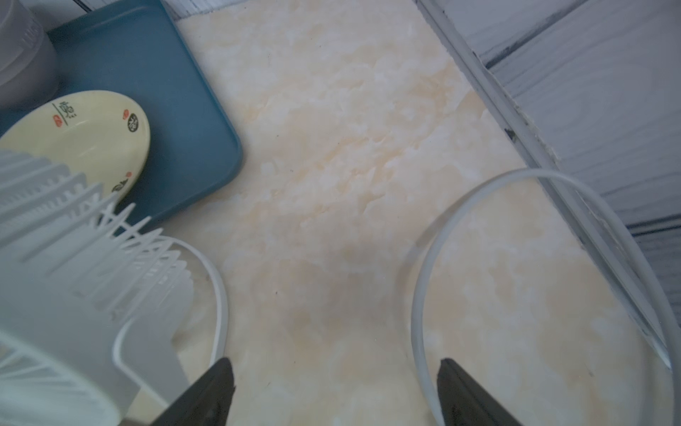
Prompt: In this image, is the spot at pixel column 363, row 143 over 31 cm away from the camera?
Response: No.

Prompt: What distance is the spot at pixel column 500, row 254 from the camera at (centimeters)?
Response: 18.6 cm.

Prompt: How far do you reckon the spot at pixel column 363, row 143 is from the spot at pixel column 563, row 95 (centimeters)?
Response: 20.7 cm.

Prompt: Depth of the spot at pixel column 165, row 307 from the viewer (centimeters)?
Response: 12.2 cm.

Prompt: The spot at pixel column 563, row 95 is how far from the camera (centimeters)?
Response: 23.7 cm.

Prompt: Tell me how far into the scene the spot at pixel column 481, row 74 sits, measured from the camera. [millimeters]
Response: 265 mm.

